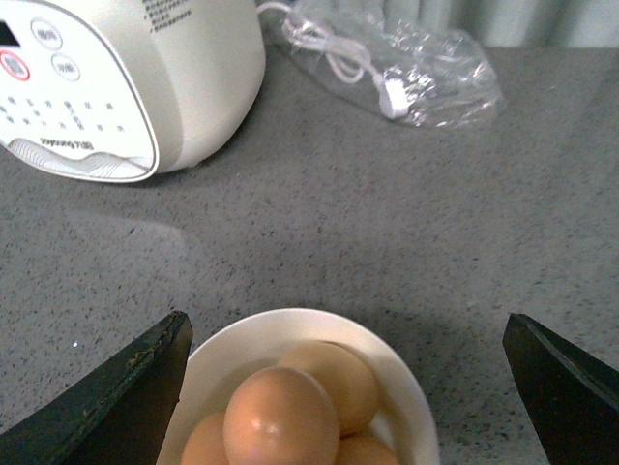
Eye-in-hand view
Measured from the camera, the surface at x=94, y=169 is 294 millimetres away.
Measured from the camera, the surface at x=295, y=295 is 250 millimetres away.
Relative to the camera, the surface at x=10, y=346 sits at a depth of 243 millimetres.
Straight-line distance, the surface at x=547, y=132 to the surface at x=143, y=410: 376 millimetres.
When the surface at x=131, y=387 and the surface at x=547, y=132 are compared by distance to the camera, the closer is the surface at x=131, y=387.
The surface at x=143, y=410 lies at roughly 78 millimetres from the camera.
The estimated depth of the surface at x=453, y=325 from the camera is 229 millimetres.
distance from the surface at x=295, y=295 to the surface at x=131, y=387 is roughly 178 millimetres
